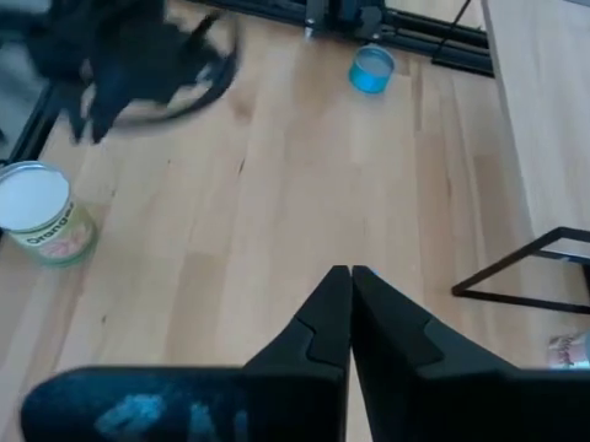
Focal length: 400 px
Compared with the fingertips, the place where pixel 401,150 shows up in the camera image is higher.
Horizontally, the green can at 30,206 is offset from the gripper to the left.
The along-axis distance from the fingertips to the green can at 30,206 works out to 0.22 metres.
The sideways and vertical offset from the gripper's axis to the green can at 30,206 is 0.25 metres to the left and 0.05 metres down.
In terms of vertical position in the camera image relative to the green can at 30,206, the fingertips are further down.
